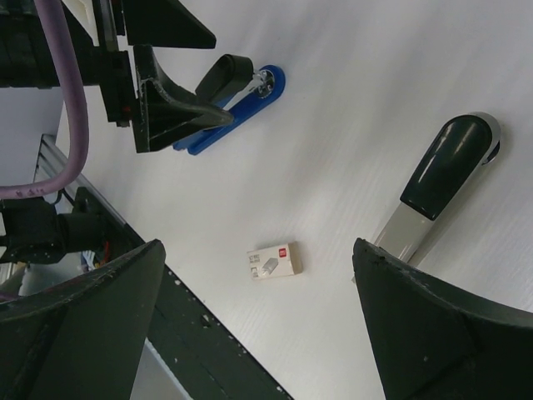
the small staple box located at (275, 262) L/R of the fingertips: right
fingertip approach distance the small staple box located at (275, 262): 0.080m
